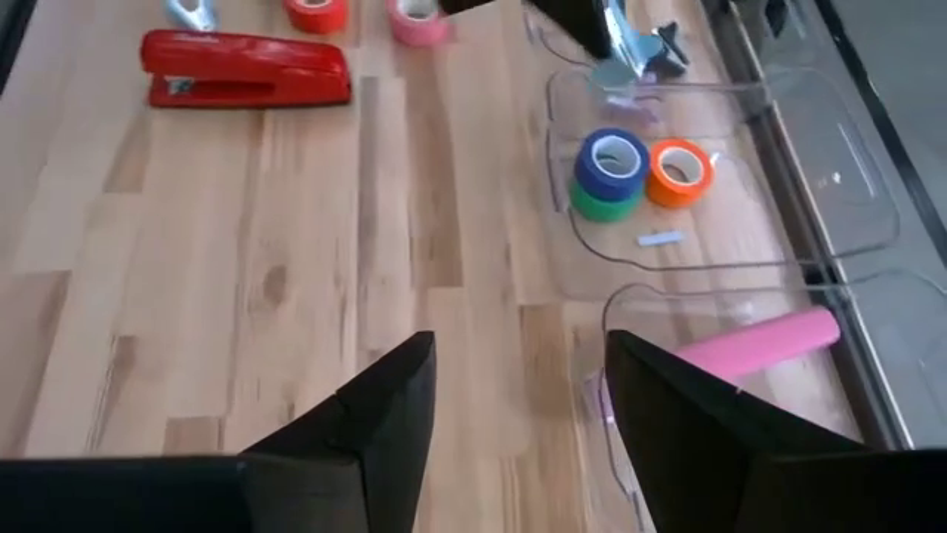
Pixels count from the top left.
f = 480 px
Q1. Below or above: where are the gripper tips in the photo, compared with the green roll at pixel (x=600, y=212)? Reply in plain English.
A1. The gripper tips appear below the green roll at pixel (x=600, y=212) in the photo.

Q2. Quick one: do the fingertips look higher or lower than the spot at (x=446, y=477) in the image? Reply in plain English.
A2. The fingertips are higher in the image.

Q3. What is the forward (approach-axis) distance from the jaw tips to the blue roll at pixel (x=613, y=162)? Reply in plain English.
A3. The approach-axis offset between the TCP and the blue roll at pixel (x=613, y=162) is 33.1 centimeters.

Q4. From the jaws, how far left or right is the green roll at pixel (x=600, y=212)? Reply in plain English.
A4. To be in line with the green roll at pixel (x=600, y=212), the fingertips should slide 9.7 centimeters right.

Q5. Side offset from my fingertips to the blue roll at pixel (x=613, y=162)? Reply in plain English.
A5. Lining my fingers up with the blue roll at pixel (x=613, y=162) takes a sideways move of 10.5 centimeters right.

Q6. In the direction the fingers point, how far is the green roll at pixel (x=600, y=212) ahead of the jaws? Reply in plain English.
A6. Looking down the gripper's axis, the fingertips are behind the green roll at pixel (x=600, y=212) by 32.9 centimeters.

